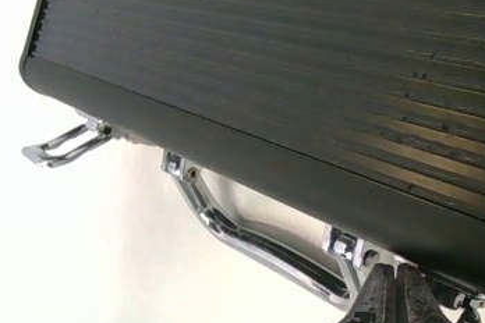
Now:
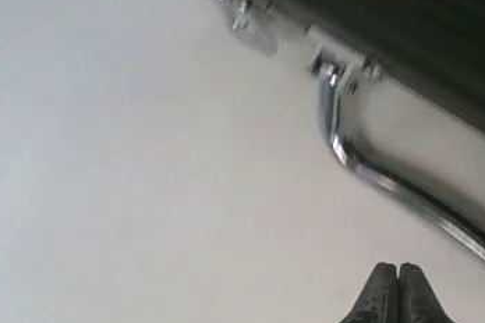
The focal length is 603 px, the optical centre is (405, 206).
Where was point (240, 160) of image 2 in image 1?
[169, 255]
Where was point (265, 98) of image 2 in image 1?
[179, 200]
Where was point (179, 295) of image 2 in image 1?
out of view
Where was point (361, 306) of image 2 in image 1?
on the gripper
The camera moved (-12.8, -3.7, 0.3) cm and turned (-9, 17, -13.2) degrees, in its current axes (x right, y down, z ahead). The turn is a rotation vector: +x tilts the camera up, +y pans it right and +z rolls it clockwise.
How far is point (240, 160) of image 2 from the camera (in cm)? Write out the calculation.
Match in image 1: (169, 255)
Lens distortion: small
Without the rotation = (169, 255) rotated by (9, -17, 13.2) degrees = (-68, 71)
Disparity in x = -68 − 240 = -308 px
Pixels from centre = -68 − 405 = -473 px
Depth = (focal length × move right − pixels from centre × move ahead) / disparity = (603 × (-12.8) − (-473) × 0.3) / (-308) = (-7718.4 − (-141.9)) / (-308) = -7576.5 / (-308) = 24.6 cm
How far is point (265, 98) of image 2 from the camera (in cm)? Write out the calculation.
Match in image 1: (179, 200)
Lens distortion: small
Without the rotation = (179, 200) rotated by (9, -17, 13.2) degrees = (-44, 8)
Disparity in x = -44 − 265 = -309 px
Pixels from centre = -44 − 405 = -449 px
Depth = (focal length × move right − pixels from centre × move ahead) / disparity = (603 × (-12.8) − (-449) × 0.3) / (-309) = (-7718.4 − (-134.7)) / (-309) = -7583.7 / (-309) = 24.5 cm
